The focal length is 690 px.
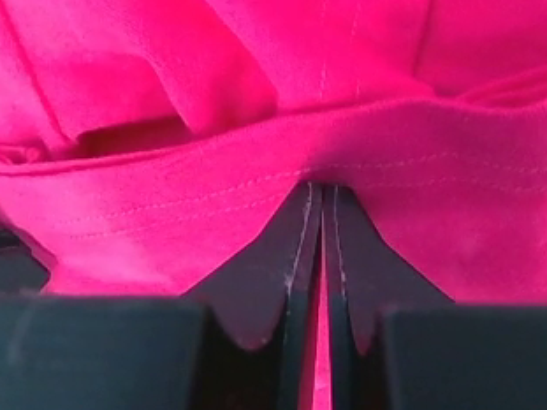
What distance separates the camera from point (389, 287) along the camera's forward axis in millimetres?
90

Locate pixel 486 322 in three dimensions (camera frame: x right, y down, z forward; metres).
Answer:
(0.011, 0.006, 0.034)

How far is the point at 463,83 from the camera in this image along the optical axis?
0.13 m

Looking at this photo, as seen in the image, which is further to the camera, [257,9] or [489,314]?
[257,9]

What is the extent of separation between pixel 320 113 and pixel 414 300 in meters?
0.06

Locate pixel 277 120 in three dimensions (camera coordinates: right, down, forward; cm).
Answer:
(0.1, -1.8, 14.4)

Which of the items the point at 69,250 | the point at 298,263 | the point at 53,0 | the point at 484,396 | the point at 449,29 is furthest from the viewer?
the point at 69,250

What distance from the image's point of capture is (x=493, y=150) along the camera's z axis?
13.0cm

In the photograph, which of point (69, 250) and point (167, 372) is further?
point (69, 250)

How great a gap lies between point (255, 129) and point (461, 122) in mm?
44

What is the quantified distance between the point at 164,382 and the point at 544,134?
10.5 cm

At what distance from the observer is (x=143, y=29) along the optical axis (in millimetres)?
151

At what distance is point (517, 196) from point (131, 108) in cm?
9.1

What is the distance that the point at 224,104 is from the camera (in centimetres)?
15.3

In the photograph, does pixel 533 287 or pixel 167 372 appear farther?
pixel 533 287

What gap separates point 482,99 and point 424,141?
14 mm

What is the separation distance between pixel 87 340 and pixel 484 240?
0.12 m

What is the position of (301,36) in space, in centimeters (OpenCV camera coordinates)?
(0.6, -3.5, 13.9)

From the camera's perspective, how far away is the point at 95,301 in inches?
1.45

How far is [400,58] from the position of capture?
137 millimetres

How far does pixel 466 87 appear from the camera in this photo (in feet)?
0.44

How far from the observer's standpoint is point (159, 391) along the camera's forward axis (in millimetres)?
39

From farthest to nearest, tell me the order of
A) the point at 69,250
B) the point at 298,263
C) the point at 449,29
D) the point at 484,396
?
the point at 69,250 > the point at 449,29 > the point at 298,263 > the point at 484,396
